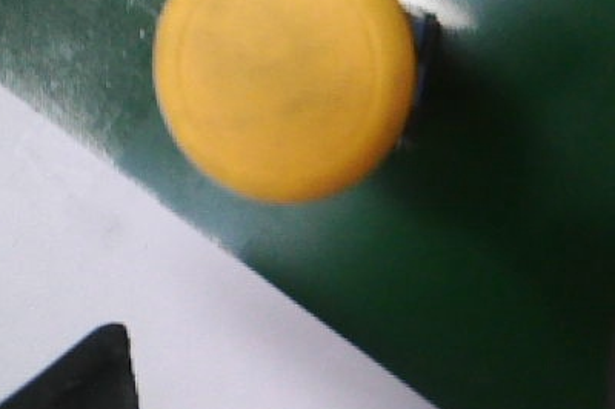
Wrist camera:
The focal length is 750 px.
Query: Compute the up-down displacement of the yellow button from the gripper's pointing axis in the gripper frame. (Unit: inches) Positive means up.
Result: +1.9
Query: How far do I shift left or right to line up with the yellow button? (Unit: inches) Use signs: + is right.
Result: -0.5
